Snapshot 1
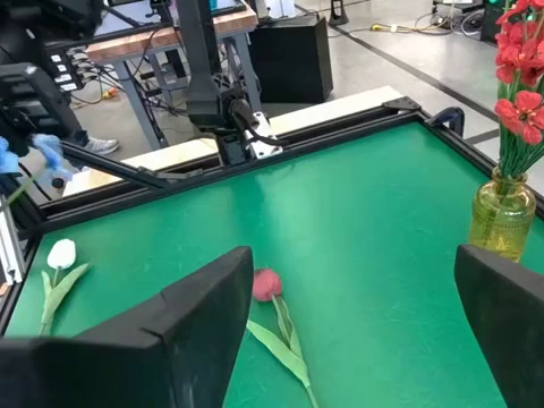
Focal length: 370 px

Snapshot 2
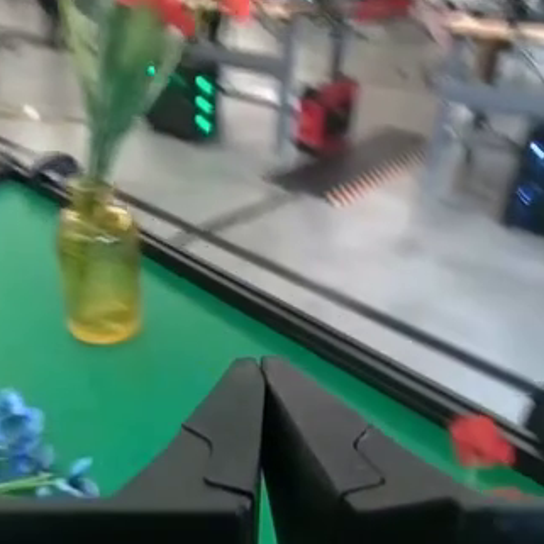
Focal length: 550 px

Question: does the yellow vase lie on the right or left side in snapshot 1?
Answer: right

